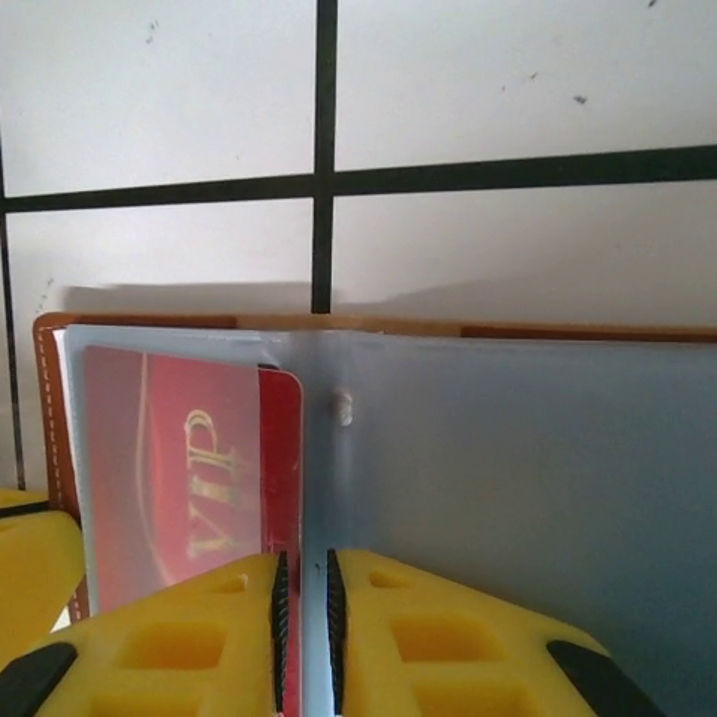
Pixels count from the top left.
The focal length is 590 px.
Operator: To push the sleeve near <535, 478> toward the red card near <184, 465>, should I put my hand on the right or left side of the sleeve near <535, 478>, as seen from the camera?
Robot: Right
Operator: In a mirror-image copy of this picture, where would the sleeve near <535, 478> be relative to the red card near <184, 465>: right or left?
Robot: Left
